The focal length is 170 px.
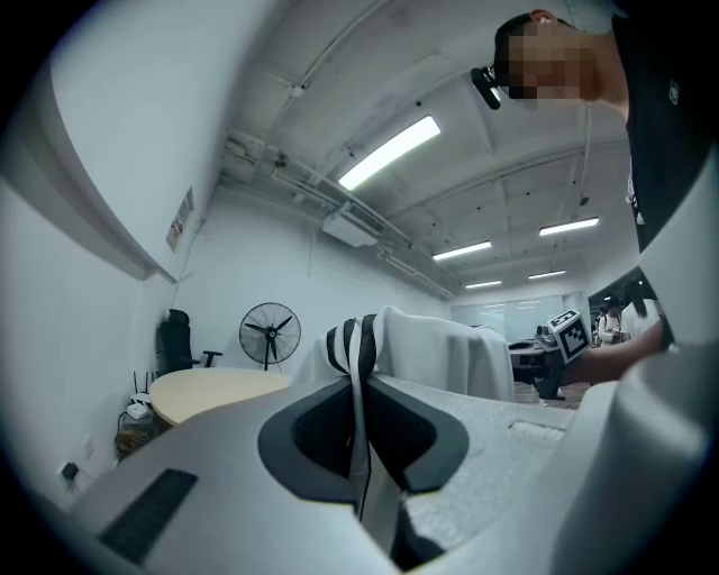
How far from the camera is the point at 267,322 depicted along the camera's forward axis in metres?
1.995

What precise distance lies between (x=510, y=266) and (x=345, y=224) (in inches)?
241.64

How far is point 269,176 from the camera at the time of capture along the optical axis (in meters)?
2.064

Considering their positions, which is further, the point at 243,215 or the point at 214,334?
the point at 243,215

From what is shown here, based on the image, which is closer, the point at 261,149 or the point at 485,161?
the point at 261,149

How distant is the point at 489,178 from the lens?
201.5 cm

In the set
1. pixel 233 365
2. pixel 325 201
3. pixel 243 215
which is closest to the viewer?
pixel 233 365

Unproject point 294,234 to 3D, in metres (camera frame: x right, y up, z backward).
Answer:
(-1.116, 0.933, -2.732)

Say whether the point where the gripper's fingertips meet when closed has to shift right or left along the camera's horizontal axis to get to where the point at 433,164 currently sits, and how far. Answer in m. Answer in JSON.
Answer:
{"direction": "right", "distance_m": 1.097}

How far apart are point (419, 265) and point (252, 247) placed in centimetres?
446.2

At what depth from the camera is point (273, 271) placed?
2409 mm

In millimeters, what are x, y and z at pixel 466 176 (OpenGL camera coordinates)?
(1721, 1806, -2185)

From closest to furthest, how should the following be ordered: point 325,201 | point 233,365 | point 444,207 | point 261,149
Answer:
point 261,149, point 233,365, point 325,201, point 444,207

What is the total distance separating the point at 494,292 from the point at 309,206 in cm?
678.8

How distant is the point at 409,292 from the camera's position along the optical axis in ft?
16.770

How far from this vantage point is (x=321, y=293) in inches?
116.71

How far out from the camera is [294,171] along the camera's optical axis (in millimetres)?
2129

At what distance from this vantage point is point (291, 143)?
5.578 ft

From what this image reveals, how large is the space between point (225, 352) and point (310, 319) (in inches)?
53.47

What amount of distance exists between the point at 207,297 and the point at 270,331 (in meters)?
0.935

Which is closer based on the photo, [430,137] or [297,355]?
[430,137]

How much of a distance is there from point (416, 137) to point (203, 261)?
9.123 ft

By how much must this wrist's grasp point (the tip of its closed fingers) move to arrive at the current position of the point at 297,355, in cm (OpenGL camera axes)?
(-99.0, -99.6, -235.5)

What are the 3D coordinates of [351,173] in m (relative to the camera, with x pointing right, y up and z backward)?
(-0.102, 1.311, -1.716)

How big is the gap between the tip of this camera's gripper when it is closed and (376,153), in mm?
1964

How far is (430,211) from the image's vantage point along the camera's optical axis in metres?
3.360

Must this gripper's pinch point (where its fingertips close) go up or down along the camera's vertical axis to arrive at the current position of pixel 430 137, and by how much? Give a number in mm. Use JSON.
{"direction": "up", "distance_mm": 1455}
